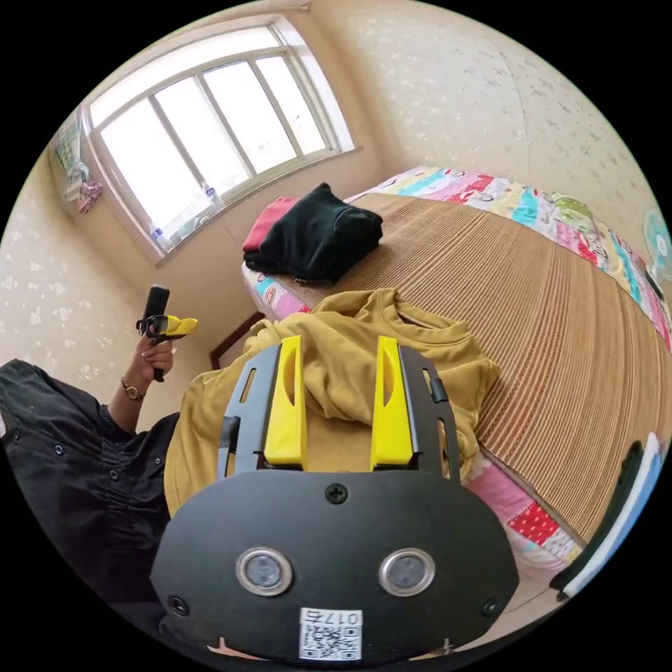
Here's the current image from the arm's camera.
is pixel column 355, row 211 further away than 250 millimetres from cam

yes

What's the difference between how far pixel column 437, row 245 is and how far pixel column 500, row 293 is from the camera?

~171 millimetres

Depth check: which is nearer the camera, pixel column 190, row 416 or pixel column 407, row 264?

pixel column 190, row 416

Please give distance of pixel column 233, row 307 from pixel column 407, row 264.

~1457 millimetres

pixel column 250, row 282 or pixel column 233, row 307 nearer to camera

pixel column 250, row 282

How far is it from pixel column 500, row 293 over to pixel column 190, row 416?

~774 millimetres

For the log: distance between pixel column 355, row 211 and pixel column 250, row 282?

~554 millimetres

